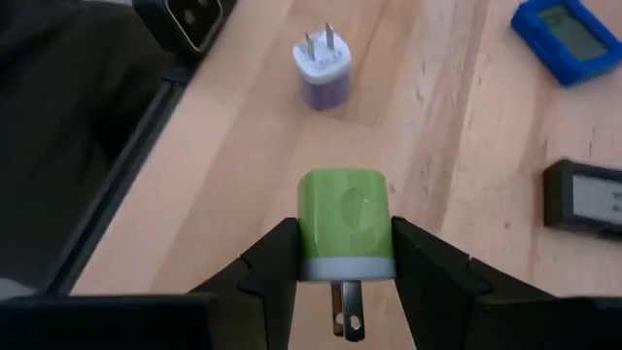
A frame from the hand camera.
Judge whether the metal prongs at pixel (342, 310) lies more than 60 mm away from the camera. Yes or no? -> Yes
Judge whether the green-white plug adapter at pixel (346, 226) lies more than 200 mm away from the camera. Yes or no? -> No
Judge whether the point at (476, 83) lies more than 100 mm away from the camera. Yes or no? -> Yes
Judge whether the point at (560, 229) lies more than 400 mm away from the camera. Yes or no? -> No
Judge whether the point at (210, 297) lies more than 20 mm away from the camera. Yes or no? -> Yes
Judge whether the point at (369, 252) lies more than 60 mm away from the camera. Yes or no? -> Yes
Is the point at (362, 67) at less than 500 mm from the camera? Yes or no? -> Yes
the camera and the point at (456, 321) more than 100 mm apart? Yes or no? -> No
